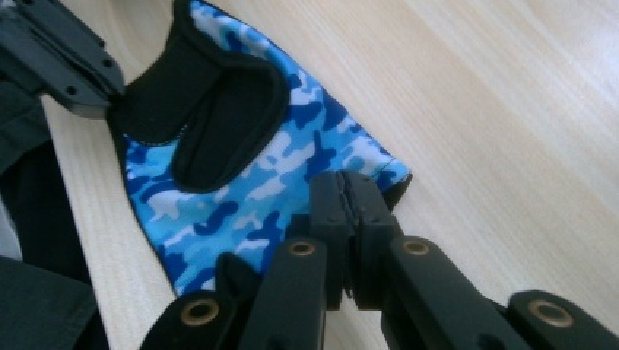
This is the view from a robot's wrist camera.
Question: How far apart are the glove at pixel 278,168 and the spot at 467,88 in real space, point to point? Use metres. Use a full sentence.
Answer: The distance from the glove at pixel 278,168 to the spot at 467,88 is 0.100 m.

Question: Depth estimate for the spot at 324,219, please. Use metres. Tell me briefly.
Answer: The depth of the spot at 324,219 is 0.075 m.

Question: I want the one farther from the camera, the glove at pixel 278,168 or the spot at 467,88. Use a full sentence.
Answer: Of the glove at pixel 278,168 and the spot at 467,88, the more distant from the viewpoint is the spot at 467,88.

